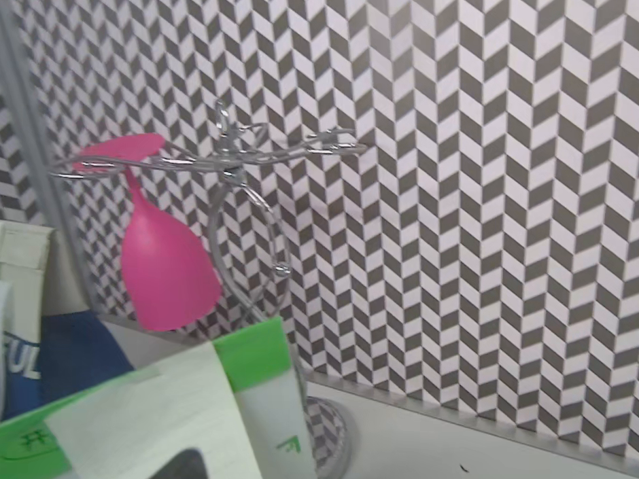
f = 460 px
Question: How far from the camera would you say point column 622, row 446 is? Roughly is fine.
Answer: 0.48 metres

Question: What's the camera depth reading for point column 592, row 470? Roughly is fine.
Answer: 0.47 metres

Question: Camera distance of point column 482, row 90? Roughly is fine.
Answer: 0.42 metres

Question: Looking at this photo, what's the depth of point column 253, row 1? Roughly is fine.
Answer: 0.51 metres

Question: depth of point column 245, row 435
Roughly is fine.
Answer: 0.30 metres

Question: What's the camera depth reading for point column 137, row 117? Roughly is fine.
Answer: 0.69 metres

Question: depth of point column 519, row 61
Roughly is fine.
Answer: 0.39 metres

